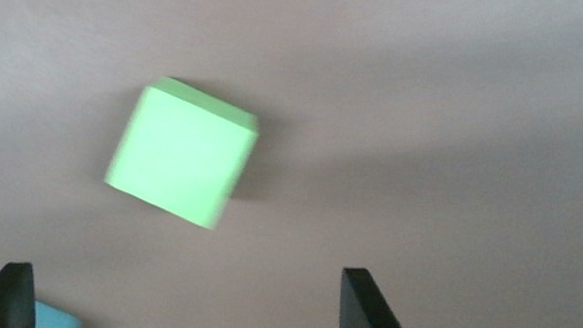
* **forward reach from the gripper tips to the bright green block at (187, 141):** 12 cm
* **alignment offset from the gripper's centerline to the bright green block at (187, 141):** 1 cm to the left, 3 cm up
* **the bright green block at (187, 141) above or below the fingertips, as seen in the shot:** above
